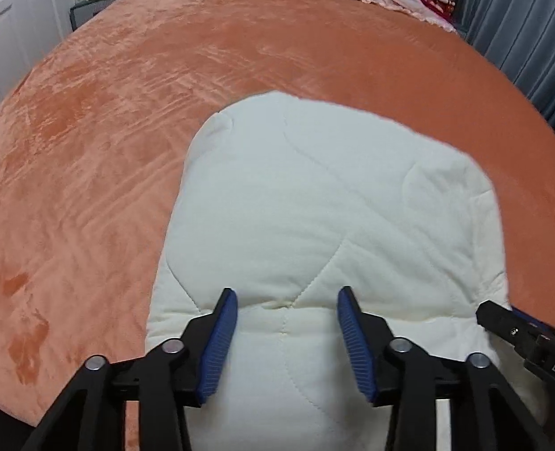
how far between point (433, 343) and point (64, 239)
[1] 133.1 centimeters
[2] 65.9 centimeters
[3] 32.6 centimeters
[3] 32.6 centimeters
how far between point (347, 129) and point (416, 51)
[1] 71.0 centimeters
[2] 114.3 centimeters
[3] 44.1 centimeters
[1] 71.0 centimeters
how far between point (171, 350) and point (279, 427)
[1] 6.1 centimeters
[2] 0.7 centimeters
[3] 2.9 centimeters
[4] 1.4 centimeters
[1] 6.1 centimeters
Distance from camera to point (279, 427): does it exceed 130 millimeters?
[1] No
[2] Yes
[1] No
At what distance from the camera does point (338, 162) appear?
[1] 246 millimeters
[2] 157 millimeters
[2] 157 millimeters
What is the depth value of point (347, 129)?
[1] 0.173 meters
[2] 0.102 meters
[1] 0.173 meters
